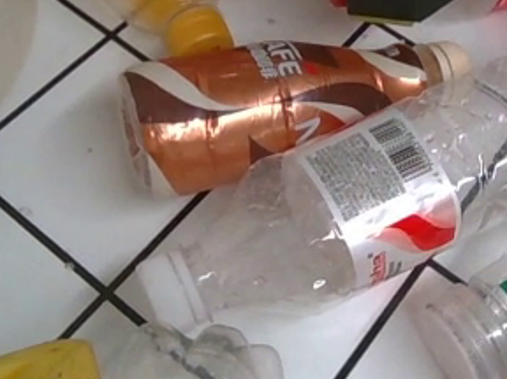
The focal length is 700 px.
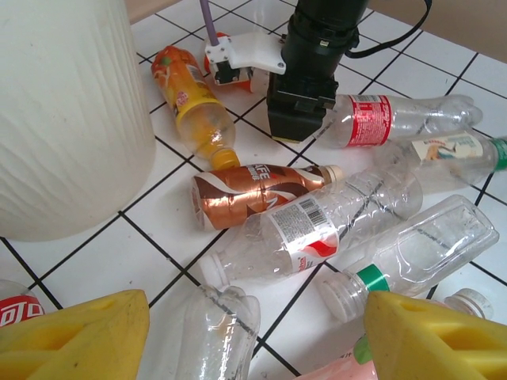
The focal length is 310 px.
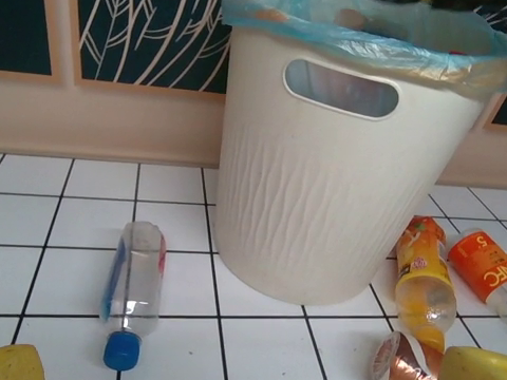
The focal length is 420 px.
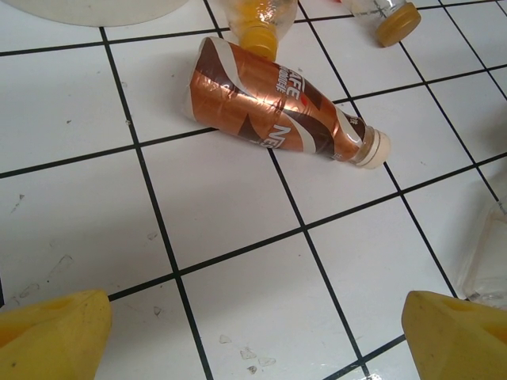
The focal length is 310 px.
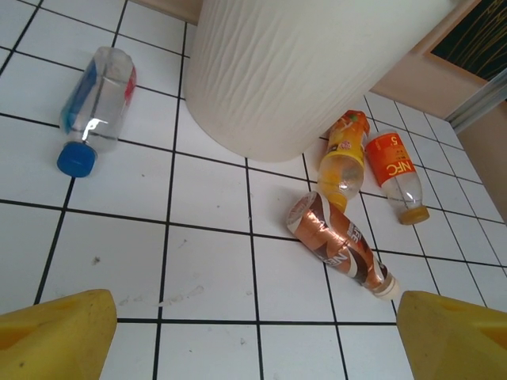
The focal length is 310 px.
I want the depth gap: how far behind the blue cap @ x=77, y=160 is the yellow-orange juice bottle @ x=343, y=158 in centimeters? 15.1cm
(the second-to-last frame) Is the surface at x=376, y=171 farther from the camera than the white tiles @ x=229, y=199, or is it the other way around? the surface at x=376, y=171
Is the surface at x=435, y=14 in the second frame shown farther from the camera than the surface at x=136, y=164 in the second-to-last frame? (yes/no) yes
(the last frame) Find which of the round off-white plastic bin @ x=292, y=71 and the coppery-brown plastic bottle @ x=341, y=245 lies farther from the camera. the coppery-brown plastic bottle
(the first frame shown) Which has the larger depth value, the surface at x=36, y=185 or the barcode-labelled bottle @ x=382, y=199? the surface at x=36, y=185
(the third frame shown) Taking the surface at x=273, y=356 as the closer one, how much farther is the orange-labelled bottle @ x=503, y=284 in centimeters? 9.2cm
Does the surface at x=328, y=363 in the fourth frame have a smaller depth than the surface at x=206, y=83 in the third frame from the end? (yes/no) yes
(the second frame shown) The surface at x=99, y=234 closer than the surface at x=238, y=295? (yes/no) no
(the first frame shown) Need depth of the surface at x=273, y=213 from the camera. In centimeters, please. 26.7cm
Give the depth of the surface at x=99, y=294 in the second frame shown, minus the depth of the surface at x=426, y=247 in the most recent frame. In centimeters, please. -20.5cm
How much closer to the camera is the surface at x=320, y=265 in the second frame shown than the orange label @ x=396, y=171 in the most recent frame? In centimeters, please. 17.7cm
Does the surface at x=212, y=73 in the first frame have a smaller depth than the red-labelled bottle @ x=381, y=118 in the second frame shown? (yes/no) yes
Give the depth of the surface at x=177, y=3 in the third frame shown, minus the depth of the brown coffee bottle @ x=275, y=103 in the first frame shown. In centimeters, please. 28.8cm
